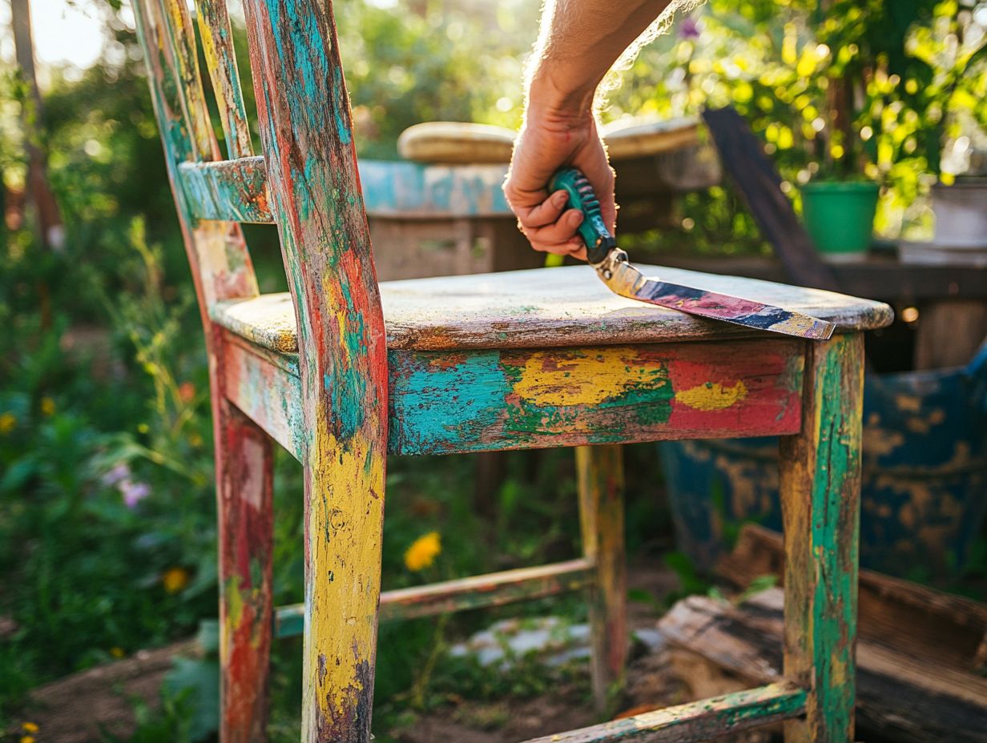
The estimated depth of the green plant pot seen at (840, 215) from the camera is 1.89 metres.
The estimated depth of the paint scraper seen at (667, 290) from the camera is 0.90 metres.
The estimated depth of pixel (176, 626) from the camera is 1.60 metres.
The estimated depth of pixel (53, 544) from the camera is 1.73 metres.
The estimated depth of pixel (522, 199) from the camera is 0.99 metres.
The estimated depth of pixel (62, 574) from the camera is 1.67 metres.
